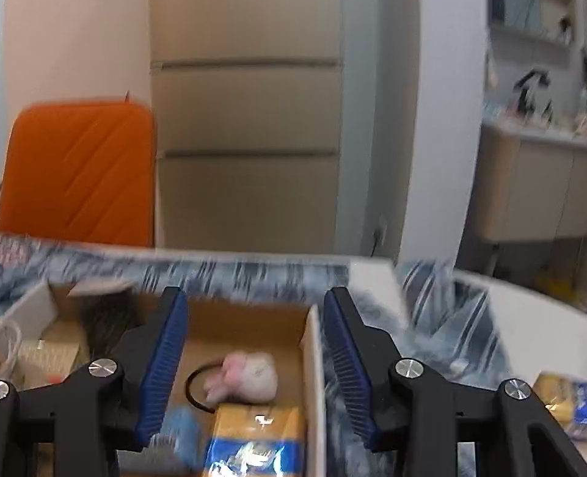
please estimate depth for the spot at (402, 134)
119.2 centimeters or so.
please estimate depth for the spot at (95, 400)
6.3 centimeters or so.
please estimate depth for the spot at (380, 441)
6.7 centimeters or so.
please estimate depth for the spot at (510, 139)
109.5 centimeters or so.
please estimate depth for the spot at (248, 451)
18.8 centimeters or so.
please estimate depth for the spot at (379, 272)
42.9 centimeters or so.
